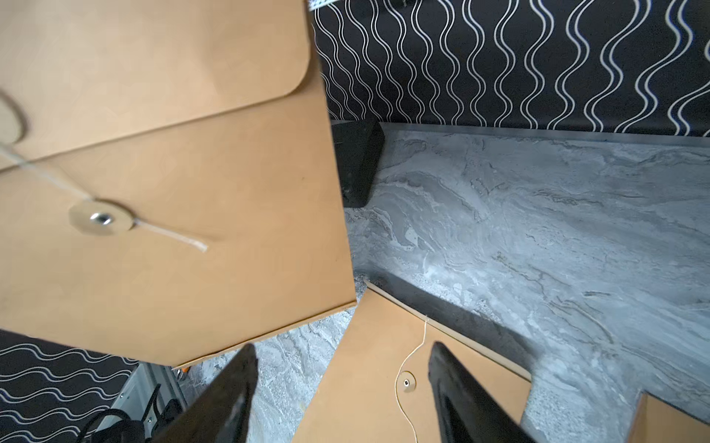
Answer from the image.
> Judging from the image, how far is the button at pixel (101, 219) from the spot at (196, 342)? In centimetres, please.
15.9 centimetres
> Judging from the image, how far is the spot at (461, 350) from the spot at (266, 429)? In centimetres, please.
33.9 centimetres
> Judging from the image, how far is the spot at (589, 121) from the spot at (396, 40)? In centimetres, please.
34.3 centimetres
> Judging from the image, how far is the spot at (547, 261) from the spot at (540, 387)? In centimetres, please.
14.3 centimetres
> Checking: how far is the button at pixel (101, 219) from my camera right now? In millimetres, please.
134 millimetres
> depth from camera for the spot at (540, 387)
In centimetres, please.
28.2 centimetres
